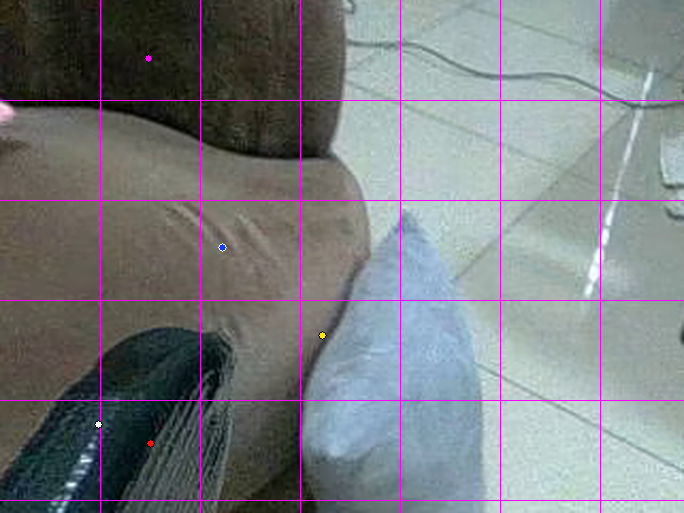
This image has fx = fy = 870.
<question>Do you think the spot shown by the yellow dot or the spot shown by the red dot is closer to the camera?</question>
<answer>the spot shown by the red dot</answer>
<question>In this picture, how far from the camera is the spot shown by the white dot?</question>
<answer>7.4 cm</answer>
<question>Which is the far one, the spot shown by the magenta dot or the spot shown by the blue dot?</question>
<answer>the spot shown by the magenta dot</answer>
